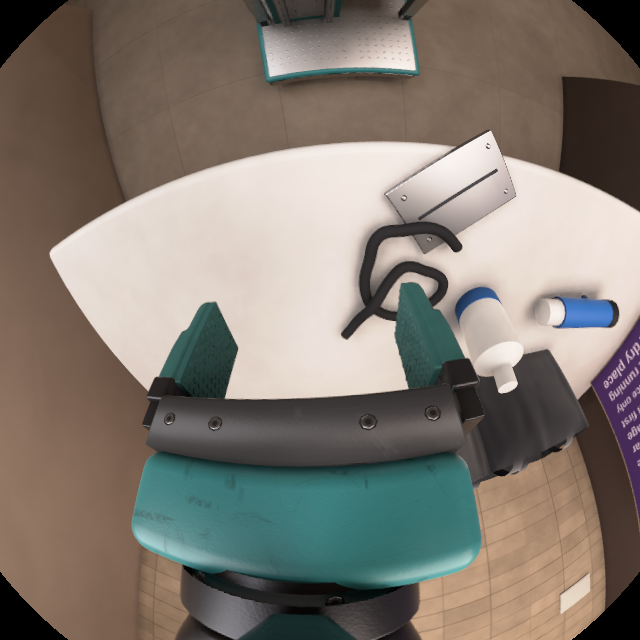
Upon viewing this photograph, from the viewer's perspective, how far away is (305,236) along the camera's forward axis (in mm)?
263

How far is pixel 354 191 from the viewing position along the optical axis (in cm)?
22.8

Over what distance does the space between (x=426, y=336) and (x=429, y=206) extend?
0.669ft

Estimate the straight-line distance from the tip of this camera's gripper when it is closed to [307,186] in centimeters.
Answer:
16.5

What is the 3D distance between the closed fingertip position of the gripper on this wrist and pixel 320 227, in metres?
0.16

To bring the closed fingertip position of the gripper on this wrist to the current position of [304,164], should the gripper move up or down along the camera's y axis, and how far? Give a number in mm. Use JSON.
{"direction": "up", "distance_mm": 153}

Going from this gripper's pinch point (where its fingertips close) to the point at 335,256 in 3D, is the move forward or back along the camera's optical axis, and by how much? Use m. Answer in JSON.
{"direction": "forward", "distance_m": 0.149}

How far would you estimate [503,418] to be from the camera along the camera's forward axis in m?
0.32

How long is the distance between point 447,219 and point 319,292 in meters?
0.18

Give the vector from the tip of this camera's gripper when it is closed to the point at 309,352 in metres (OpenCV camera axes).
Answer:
(-0.011, 0.053, 0.263)

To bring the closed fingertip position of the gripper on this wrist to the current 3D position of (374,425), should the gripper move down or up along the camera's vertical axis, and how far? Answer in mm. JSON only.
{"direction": "down", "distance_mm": 28}

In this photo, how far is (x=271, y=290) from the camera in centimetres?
31.3

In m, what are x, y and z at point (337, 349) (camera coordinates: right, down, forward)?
(0.028, 0.047, 0.389)

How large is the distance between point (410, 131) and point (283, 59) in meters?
0.59

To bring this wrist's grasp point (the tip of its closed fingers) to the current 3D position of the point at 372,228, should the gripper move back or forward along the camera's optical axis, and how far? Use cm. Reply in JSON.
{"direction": "forward", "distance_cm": 12.4}

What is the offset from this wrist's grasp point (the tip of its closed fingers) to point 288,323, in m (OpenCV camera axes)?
(-0.040, 0.005, 0.220)

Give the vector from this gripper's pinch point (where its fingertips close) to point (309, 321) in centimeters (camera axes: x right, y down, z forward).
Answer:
(-0.9, 0.3, 21.8)

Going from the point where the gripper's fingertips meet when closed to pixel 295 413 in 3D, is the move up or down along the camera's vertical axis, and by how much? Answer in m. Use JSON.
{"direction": "down", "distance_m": 0.026}

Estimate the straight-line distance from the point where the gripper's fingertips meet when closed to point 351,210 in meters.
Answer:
0.17

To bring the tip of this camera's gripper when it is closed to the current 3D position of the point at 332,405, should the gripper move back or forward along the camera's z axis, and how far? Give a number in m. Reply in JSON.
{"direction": "back", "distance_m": 0.067}
